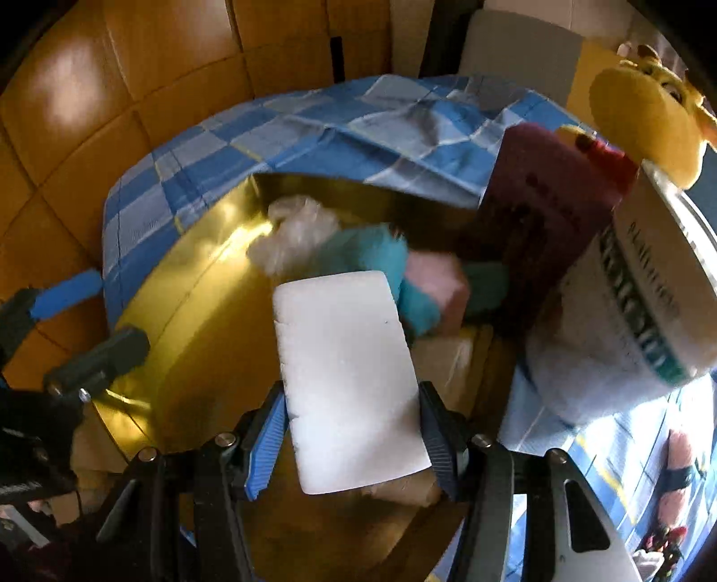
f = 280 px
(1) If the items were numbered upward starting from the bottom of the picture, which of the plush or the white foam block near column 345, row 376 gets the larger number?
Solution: the plush
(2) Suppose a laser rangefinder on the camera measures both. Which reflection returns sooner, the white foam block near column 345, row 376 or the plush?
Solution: the white foam block
